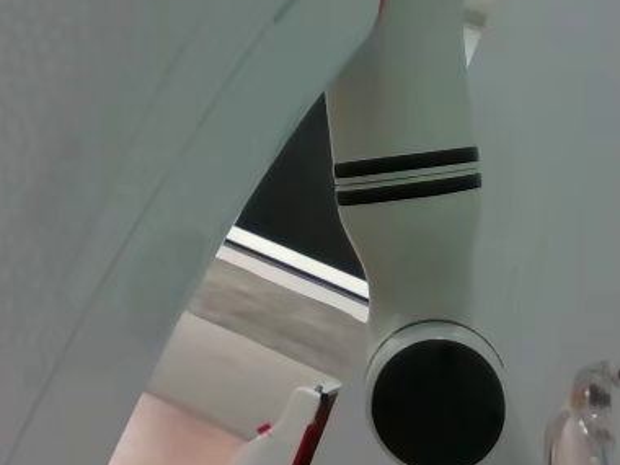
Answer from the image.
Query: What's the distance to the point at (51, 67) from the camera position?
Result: 20.1 cm
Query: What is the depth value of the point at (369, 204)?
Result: 42.7 cm
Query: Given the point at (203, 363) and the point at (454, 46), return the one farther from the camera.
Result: the point at (203, 363)
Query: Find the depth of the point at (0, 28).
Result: 18.5 cm
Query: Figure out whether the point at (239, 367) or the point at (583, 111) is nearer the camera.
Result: the point at (583, 111)
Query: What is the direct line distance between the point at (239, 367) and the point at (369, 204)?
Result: 328.8 cm
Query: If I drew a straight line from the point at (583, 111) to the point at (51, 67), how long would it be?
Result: 60.1 cm
